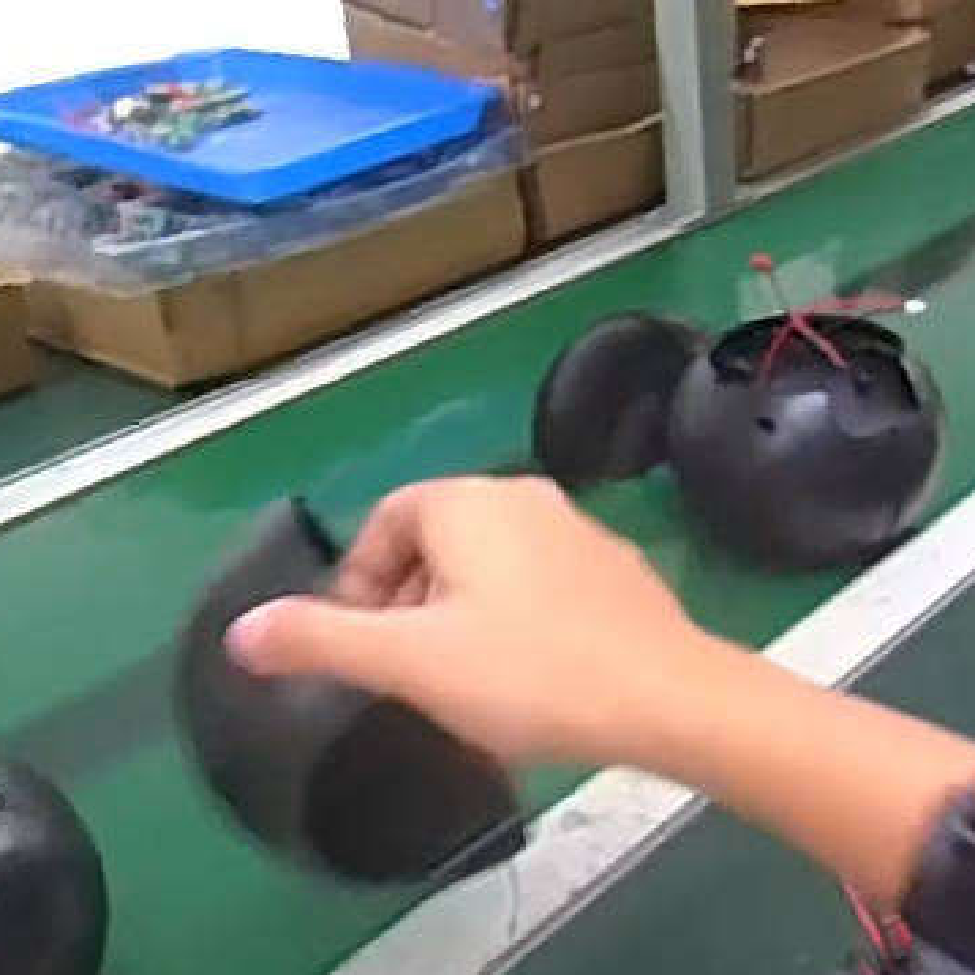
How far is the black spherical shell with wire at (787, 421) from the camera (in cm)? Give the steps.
Endpoints: (665, 437), (943, 437)
Physical size ~ 13.6 cm
Size in the image = 943 - 665 = 278 px
Focal length ~ 1520 px
Distance = focal length * physical size / size in the image = 1520 * 13.6 / 278 = 74.4 cm
